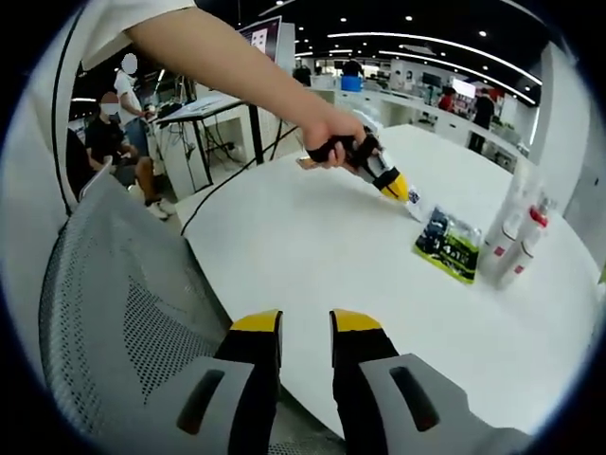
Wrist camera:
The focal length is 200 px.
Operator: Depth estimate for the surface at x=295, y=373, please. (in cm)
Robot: 16.0
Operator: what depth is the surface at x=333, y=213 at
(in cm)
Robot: 34.2
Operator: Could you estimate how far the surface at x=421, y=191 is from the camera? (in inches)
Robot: 15.7
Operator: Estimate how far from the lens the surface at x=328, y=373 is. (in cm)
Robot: 15.8
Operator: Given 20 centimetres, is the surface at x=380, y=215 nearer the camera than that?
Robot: no
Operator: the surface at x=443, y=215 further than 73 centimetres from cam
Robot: no
